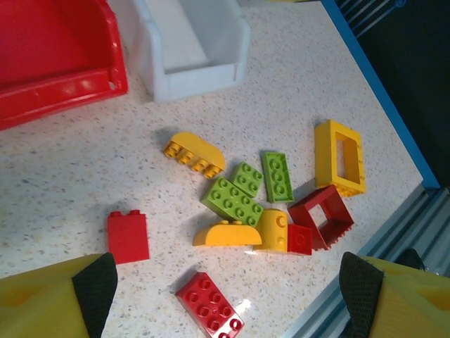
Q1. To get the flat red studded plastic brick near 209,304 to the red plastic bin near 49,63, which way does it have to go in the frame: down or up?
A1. up

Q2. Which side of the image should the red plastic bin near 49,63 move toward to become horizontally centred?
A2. right

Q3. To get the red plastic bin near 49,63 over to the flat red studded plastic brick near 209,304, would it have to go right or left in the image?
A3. right

